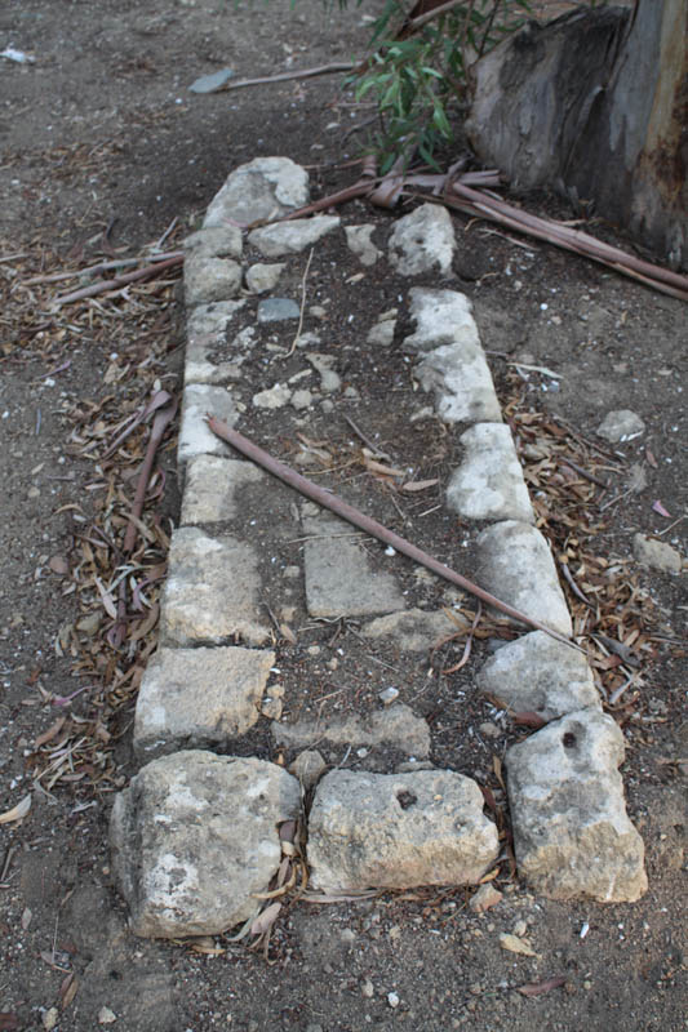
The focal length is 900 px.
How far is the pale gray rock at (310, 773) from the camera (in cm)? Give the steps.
Edge pixels: (296, 778), (322, 756)
Actual size ≈ 7.7 cm
Apparent size = sqrt((322 - 296)^2 + (778 - 756)^2) = 34 px
Depth = focal length * actual size / apparent size = 900 * 7.7 / 34 = 203.8 cm
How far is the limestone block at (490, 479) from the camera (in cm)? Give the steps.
Edge pixels: (490, 422), (490, 522)
Actual size ≈ 28.0 cm
Apparent size = 522 - 422 = 100 px
Depth = focal length * actual size / apparent size = 900 * 28.0 / 100 = 252.0 cm
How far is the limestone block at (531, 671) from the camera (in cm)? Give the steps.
Edge pixels: (476, 679), (594, 679)
Actual size ≈ 27.4 cm
Apparent size = 594 - 476 = 118 px
Depth = focal length * actual size / apparent size = 900 * 27.4 / 118 = 209.0 cm
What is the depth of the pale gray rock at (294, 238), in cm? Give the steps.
Edge pixels: (250, 245), (340, 224)
Actual size ≈ 36.0 cm
Apparent size = sqrt((340 - 250)^2 + (245 - 224)^2) = 92 px
Depth = focal length * actual size / apparent size = 900 * 36.0 / 92 = 352.2 cm
